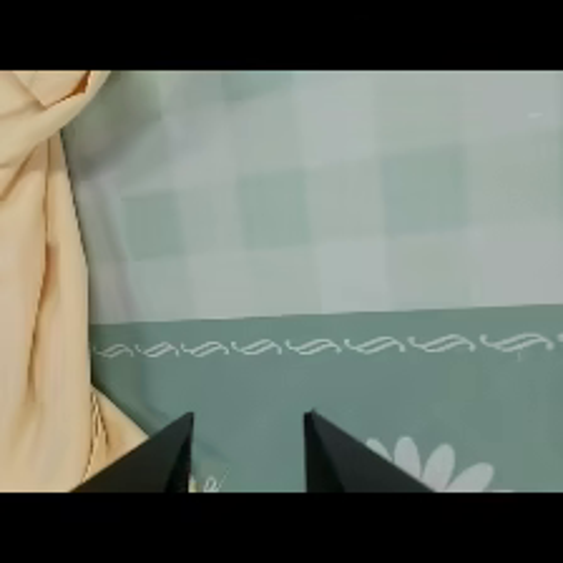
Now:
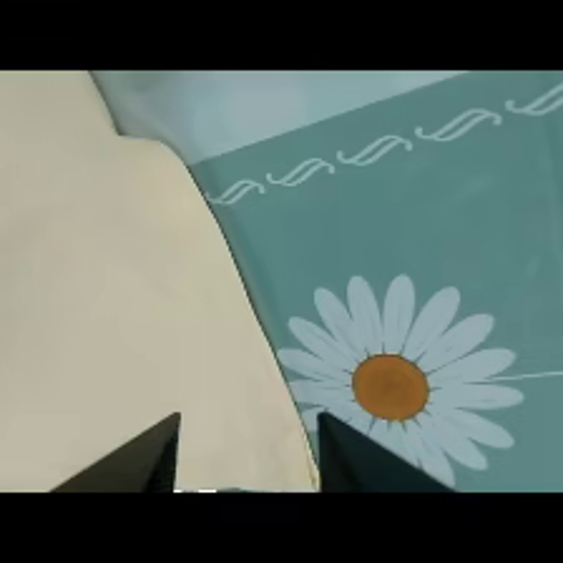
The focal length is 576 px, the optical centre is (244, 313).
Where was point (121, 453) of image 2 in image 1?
on the gripper
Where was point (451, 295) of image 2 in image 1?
[486, 467]
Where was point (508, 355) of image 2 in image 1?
out of view
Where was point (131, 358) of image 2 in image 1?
hidden
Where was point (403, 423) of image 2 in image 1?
out of view
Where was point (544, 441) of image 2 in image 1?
out of view
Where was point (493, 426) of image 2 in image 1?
out of view
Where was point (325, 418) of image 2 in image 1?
on the gripper
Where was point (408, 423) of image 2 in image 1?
out of view
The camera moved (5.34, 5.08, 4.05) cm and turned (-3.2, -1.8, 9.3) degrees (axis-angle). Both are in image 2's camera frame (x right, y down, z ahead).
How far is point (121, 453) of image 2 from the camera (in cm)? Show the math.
Match in image 1: it moves with the camera, so can't triangulate
Depth by eye ≈ 15.5 cm
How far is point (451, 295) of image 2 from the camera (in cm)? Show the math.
Match in image 1: (486, 467)
Lens distortion: small
Corrected for the turn = (486, 467) rotated by (3.2, 1.8, -9.3) degrees = (524, 393)
Parallax in y = 393 - 295 = 98 px
Pixels from centre = 393 - 313 = 80 px
Depth = (focal length × move down - pixels from centre × move ahead) / parallax = (576 × 5.08 - 80 × 4.05) / 98 = (2926.08 - 324) / 98 = 2602.08 / 98 = 26.6 cm
